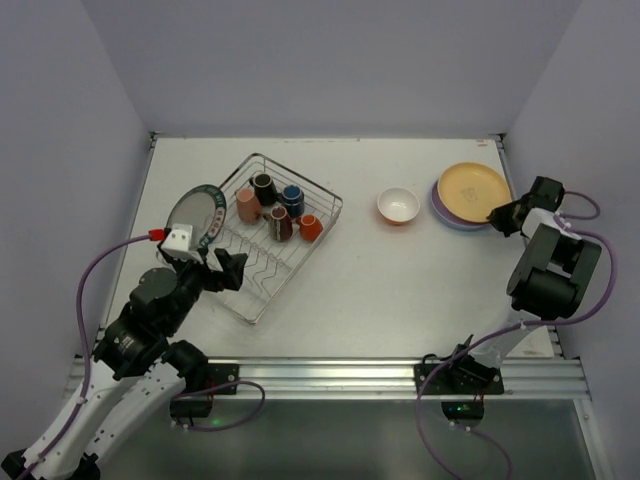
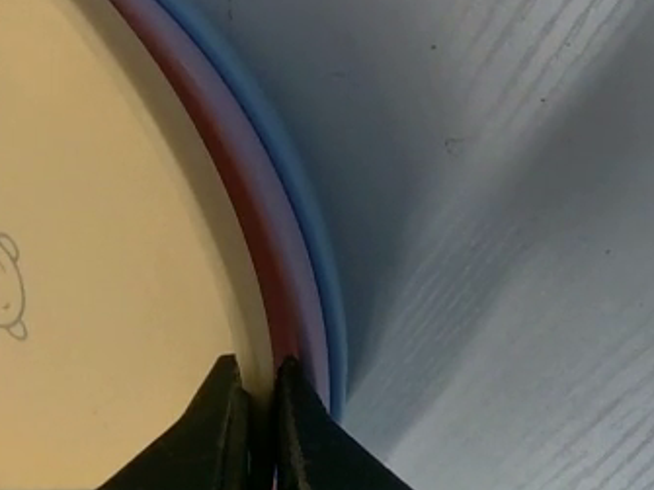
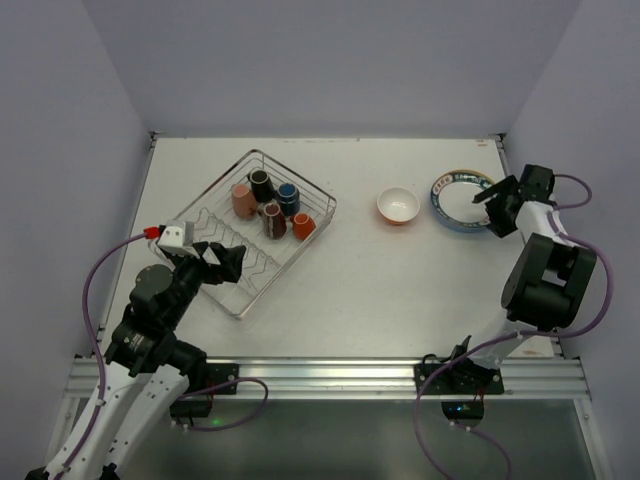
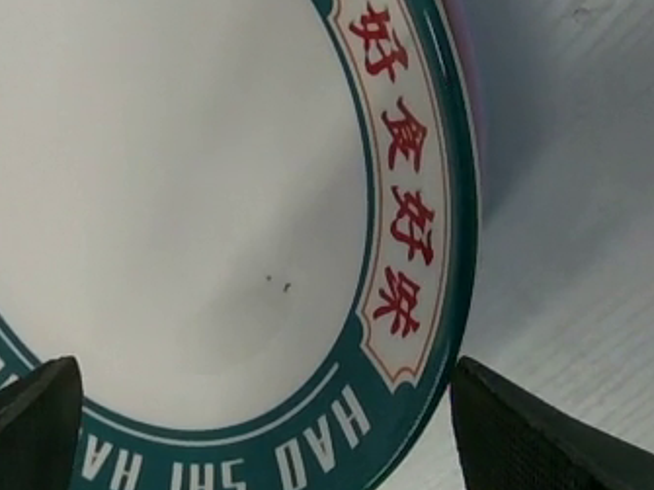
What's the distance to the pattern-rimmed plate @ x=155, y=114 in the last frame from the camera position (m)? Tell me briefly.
Roughly 0.202m from the viewpoint.
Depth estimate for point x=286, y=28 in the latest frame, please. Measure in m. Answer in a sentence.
I'd say 0.172m.
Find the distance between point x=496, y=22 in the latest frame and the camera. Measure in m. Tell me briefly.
Depth: 0.185m.
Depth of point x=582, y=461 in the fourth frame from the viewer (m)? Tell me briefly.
0.094m.
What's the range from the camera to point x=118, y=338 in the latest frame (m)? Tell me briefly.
About 0.226m from the camera.
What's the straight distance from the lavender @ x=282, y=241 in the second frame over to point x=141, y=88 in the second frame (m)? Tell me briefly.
Estimated: 0.041m.
